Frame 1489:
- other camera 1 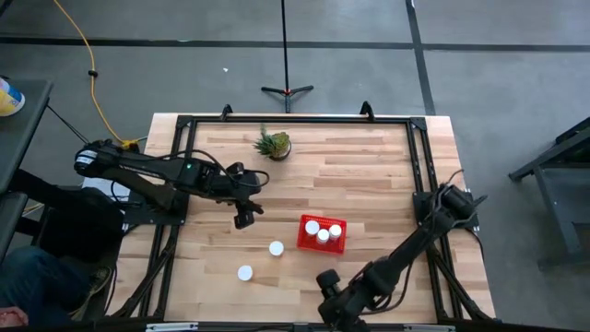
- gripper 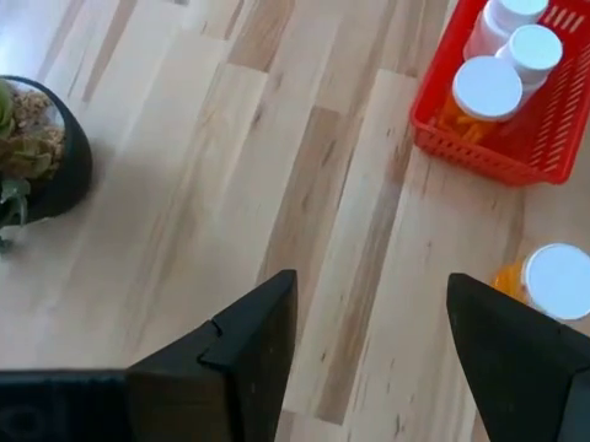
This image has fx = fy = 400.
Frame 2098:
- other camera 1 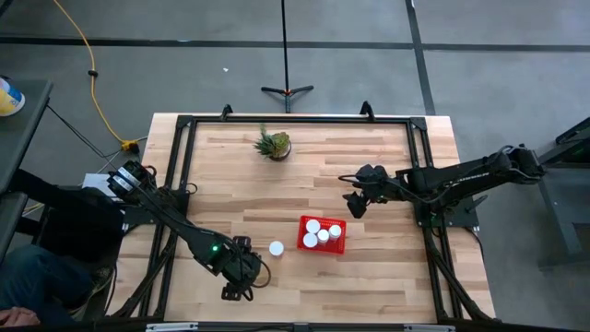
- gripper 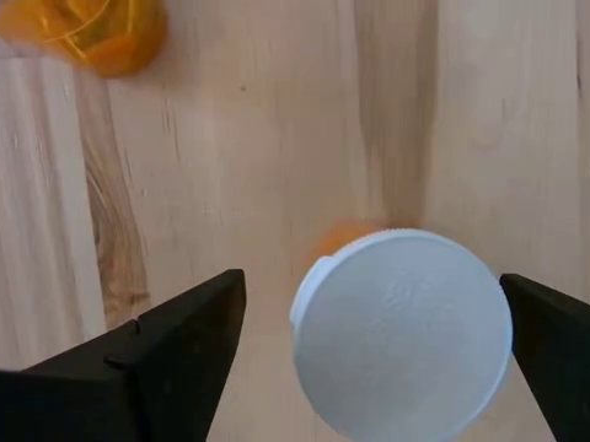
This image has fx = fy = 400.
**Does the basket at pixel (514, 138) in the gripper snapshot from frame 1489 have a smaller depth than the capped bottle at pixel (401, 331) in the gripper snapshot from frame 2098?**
No

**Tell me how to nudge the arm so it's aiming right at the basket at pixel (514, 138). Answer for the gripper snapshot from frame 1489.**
Right: 13.0cm, up: 1.1cm

